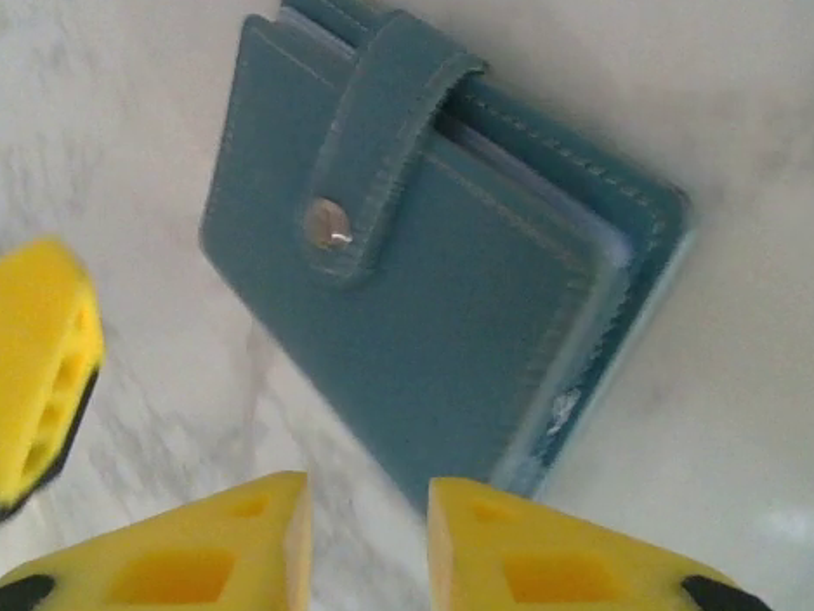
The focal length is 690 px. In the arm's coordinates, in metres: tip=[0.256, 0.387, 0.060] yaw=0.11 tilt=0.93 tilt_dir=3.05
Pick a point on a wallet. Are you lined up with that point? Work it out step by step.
Wallet: at (419, 276)
Spot straight below the gripper: (505, 445)
Gap right in the picture ≈ -0.021 m
Gap up in the picture ≈ 0.023 m
Picture right, in the arm's axes = (cos(yaw), sin(yaw)) = (cos(0.11), sin(0.11)) = (0.994, 0.110)
Picture up, in the arm's axes = (-sin(yaw), cos(yaw)) = (-0.110, 0.994)
Move = gap right × picture right + gap up × picture up = -0.021 × (0.994, 0.110) + 0.023 × (-0.110, 0.994) = (-0.023, 0.021) m
New position = tip + move = (0.256, 0.387) + (-0.023, 0.021) = (0.233, 0.408) m
Length of the move = √((-0.023)² + 0.021²) = 0.031 m
Lined up (within 0.02 m)? 0.031 ≥ 0.02, so no
